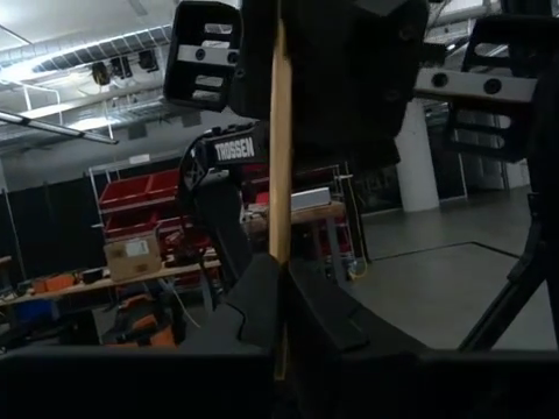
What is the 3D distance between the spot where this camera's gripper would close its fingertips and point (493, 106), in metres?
0.129

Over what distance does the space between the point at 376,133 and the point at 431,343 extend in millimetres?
2538

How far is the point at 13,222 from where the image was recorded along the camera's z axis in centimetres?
392.7

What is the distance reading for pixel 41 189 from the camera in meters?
4.049

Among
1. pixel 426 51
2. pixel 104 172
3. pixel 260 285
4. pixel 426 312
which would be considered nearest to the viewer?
pixel 260 285

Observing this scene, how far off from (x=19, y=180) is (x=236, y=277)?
4.973 metres

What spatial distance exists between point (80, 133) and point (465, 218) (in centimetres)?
521.7

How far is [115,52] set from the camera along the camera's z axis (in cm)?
378.7

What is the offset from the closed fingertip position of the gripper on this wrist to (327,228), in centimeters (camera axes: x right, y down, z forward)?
(41.3, 15.0, 323.8)

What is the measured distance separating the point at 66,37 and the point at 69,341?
2.973m

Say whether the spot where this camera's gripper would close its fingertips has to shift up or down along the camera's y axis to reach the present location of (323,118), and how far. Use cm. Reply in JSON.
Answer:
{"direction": "up", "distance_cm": 5.7}

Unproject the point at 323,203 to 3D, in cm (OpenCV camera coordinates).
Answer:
(27.9, -4.1, 250.3)

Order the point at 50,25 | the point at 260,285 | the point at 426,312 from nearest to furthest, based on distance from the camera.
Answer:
the point at 260,285
the point at 426,312
the point at 50,25

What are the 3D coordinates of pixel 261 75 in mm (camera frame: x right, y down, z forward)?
(-7, -51, 143)

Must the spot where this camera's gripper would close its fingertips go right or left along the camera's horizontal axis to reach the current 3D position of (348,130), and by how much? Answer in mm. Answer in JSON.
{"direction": "right", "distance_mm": 27}

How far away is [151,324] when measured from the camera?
2316 millimetres

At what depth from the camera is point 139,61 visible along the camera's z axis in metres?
4.344

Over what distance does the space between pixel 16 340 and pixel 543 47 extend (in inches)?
119.13

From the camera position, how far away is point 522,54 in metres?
0.175

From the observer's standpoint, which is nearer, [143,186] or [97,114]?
[143,186]

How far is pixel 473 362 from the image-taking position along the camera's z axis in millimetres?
36

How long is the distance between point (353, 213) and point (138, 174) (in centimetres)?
245.0

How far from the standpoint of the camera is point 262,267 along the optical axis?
0.314ft

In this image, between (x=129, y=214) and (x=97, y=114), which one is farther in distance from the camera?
(x=97, y=114)

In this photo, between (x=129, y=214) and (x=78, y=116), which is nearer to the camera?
(x=129, y=214)

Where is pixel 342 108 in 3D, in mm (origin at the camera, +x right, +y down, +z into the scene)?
(25, -41, 154)

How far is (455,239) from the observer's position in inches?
177.50
